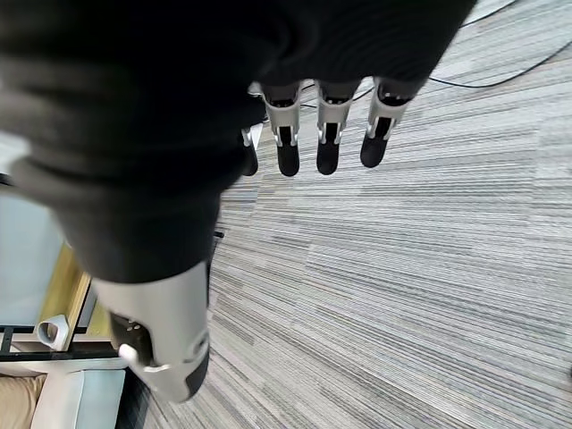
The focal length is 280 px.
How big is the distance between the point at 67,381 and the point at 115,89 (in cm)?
156.4

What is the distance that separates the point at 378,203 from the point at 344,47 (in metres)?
0.757

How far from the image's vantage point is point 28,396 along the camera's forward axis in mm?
1356

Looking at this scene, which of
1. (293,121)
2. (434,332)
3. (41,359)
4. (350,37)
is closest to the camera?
(350,37)

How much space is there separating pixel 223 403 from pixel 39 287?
85.1 cm

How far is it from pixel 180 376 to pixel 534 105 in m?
0.793

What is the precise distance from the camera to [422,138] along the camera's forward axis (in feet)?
2.393

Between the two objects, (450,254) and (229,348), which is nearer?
(450,254)

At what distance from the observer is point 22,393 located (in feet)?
4.415

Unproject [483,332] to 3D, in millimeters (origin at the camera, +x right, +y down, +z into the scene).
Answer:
(391, 194, 531)

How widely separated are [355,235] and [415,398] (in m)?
0.397

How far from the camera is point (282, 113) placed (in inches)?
5.51

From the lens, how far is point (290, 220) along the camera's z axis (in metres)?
1.016

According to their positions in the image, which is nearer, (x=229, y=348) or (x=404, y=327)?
(x=404, y=327)

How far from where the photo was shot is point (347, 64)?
0.070m

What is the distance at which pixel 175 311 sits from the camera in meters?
0.067

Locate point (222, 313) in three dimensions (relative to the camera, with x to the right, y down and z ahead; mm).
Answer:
(-214, 349, 1164)

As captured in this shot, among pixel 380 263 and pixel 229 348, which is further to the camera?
pixel 229 348

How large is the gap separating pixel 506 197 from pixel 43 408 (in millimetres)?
1917

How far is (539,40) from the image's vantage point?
1.928 feet

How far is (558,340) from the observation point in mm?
454

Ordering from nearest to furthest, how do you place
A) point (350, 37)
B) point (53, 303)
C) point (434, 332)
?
point (350, 37) → point (434, 332) → point (53, 303)

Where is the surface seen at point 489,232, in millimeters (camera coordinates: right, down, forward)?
(431, 8, 570)
